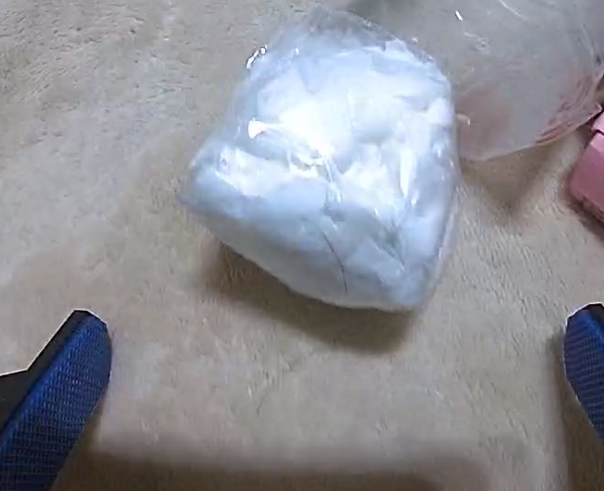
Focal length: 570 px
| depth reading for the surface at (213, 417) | 110 mm |
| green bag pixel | green bag not found |
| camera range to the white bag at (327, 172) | 91 mm |
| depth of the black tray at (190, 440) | black tray not visible |
